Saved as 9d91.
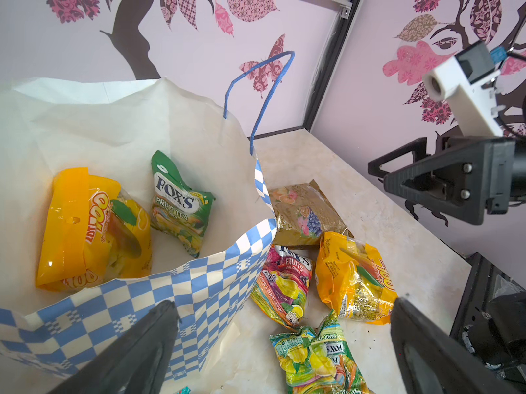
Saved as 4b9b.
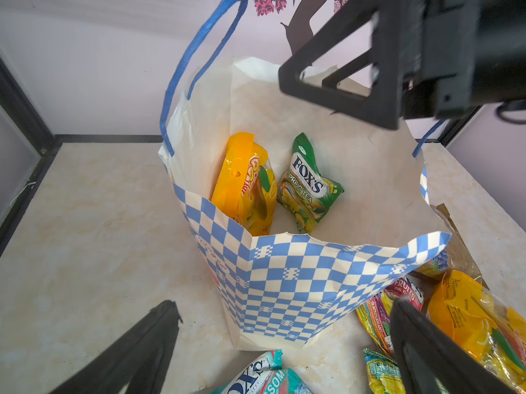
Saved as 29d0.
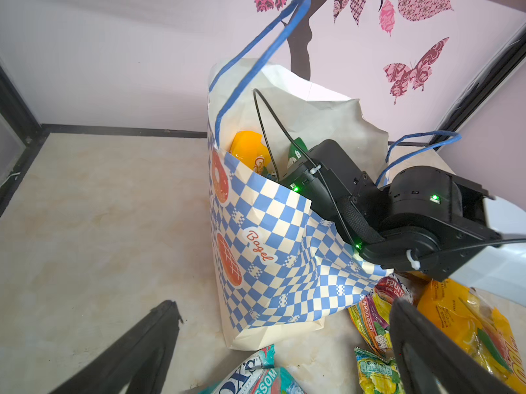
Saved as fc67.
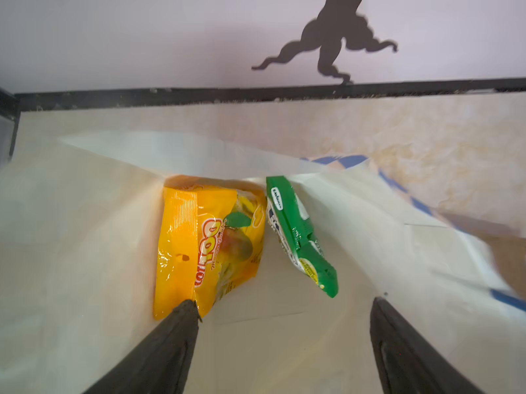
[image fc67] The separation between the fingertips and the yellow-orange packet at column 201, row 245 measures 144 millimetres.
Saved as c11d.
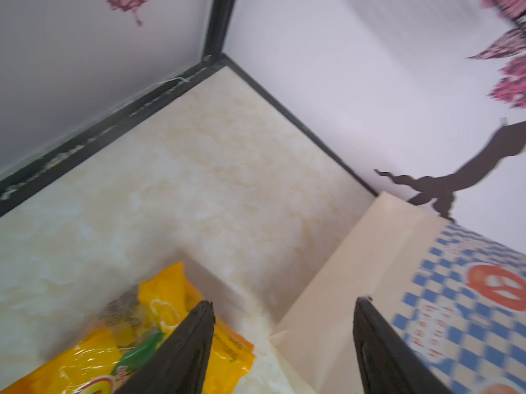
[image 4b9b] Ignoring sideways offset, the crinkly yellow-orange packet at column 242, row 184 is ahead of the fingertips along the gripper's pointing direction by 239 millimetres.
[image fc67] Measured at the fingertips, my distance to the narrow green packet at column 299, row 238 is 132 millimetres.
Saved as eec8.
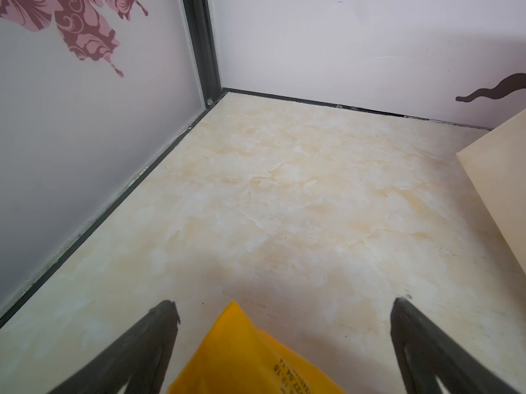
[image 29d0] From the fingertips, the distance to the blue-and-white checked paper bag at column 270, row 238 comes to 53 millimetres.
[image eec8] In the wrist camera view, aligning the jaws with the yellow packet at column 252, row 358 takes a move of 11 millimetres to the left and 15 millimetres down.
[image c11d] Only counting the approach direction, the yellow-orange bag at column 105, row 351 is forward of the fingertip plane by 45 millimetres.
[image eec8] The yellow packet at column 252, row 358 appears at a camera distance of 93 millimetres.
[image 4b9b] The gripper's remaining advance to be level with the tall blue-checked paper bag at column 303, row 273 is 57 millimetres.
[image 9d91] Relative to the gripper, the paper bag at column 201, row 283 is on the left.
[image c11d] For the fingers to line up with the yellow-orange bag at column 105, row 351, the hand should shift 143 millimetres to the left.
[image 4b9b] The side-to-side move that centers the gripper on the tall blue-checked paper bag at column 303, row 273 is 18 millimetres to the right.
